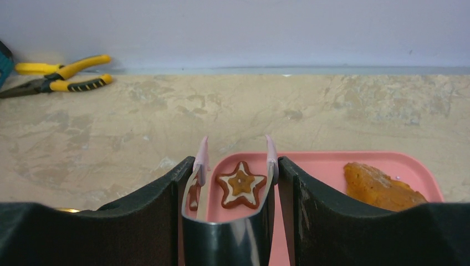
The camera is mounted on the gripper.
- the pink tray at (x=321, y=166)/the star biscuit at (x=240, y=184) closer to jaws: the star biscuit
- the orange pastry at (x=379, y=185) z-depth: 22 centimetres
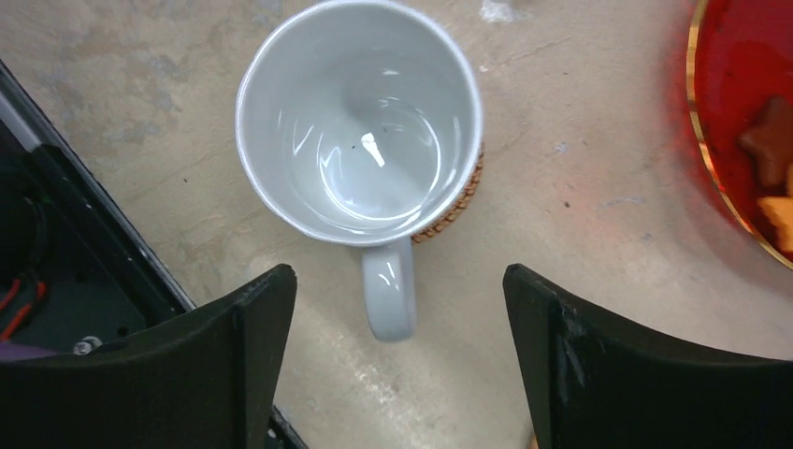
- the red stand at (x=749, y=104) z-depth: 22 centimetres
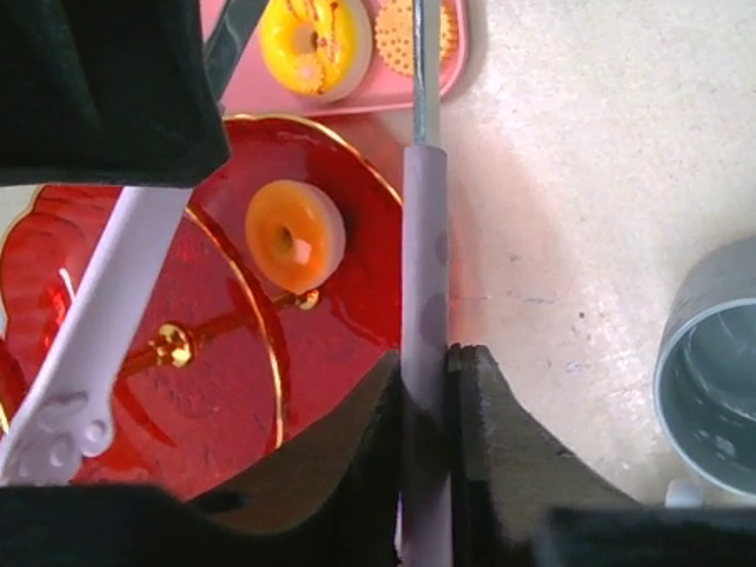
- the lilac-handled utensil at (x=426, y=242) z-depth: 13 centimetres
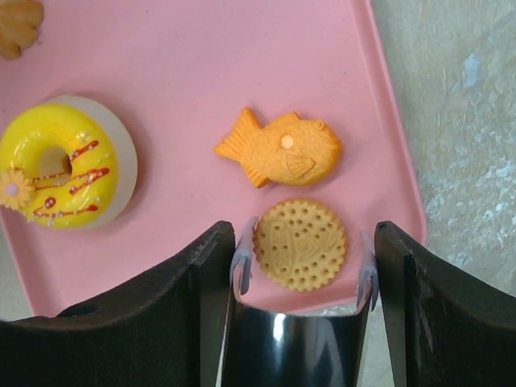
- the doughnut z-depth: 22 centimetres
